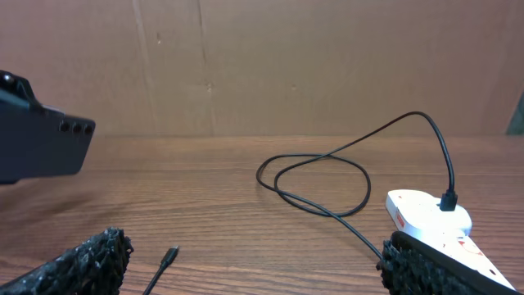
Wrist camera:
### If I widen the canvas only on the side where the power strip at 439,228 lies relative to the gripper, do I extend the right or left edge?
right

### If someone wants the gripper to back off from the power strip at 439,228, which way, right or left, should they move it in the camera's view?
left

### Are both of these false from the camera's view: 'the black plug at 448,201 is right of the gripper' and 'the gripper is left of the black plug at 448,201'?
no

